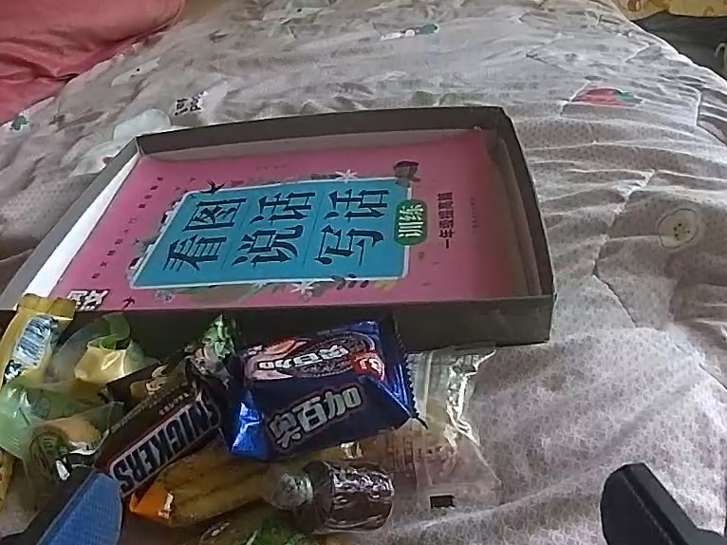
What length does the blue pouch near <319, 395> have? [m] Roughly 0.07 m
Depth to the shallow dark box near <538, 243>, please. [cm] Roughly 29 cm
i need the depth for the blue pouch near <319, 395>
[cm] Roughly 19 cm
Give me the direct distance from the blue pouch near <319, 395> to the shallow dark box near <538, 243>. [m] Roughly 0.16 m
